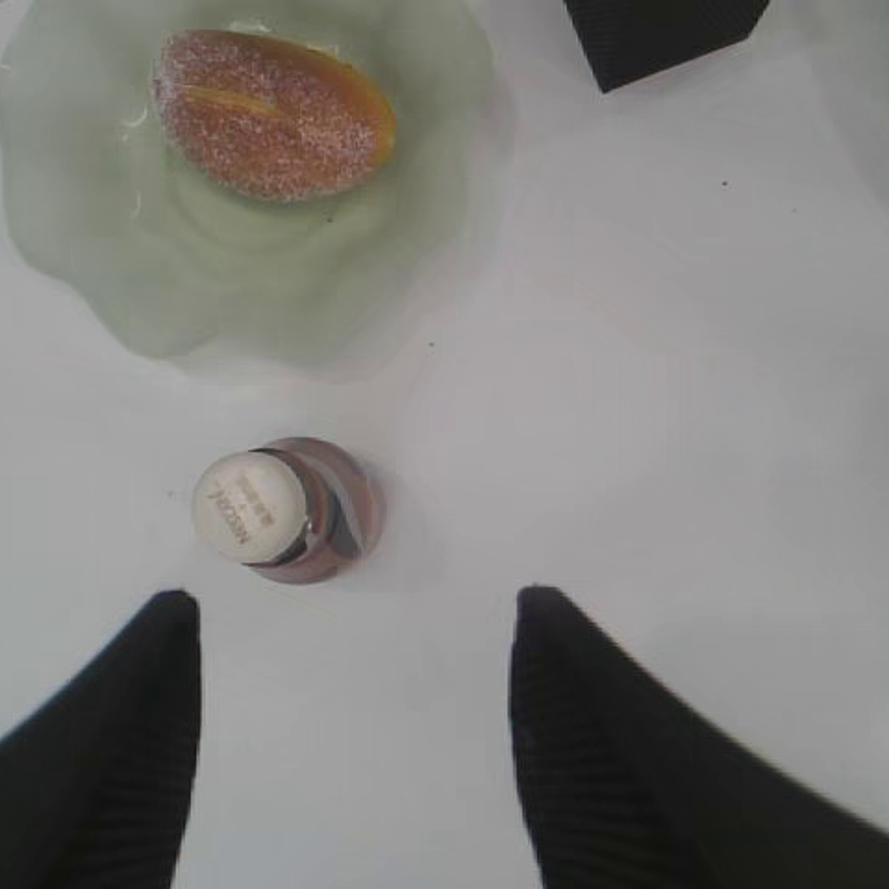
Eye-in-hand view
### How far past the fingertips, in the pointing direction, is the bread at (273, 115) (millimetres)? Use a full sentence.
The gripper's remaining advance to be level with the bread at (273, 115) is 300 millimetres.

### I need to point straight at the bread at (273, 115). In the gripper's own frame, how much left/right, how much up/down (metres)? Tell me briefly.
You'd move 0.031 metres to the left and 0.052 metres up.

